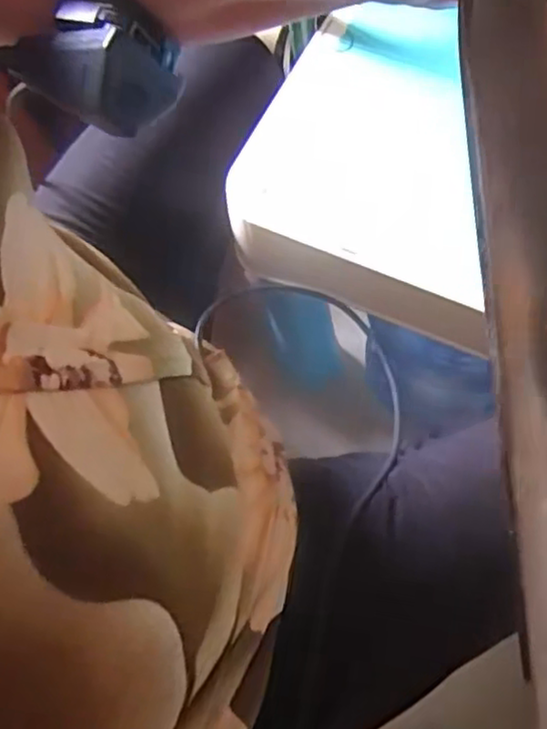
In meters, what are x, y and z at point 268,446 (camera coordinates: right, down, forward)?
(-0.001, 0.050, 0.455)

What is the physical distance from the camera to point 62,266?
31.0 cm

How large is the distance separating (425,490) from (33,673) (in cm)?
28.9

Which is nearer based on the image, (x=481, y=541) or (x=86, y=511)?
(x=86, y=511)

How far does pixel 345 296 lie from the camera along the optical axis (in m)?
0.53

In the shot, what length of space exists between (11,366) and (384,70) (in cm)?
44.1

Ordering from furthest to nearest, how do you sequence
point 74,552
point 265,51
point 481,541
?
point 265,51
point 481,541
point 74,552

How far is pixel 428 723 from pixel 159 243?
59.5 cm

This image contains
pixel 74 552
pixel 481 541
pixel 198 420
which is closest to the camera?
pixel 74 552

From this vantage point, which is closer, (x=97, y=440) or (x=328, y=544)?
(x=97, y=440)

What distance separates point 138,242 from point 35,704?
379mm

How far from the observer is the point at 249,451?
440mm

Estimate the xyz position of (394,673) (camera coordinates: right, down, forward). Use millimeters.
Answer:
(78, 187, 443)

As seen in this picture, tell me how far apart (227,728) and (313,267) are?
0.973 ft

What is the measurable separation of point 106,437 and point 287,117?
0.43 metres

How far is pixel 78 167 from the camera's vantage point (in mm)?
524

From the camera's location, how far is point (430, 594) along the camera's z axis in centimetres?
43.7

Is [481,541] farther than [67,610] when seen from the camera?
Yes

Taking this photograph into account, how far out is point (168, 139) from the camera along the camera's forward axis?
20.67 inches

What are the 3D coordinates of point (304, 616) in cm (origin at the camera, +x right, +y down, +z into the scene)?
(2.3, 15.6, 45.7)

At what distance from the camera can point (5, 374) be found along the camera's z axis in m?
0.25

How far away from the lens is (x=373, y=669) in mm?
447

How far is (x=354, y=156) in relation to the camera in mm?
614
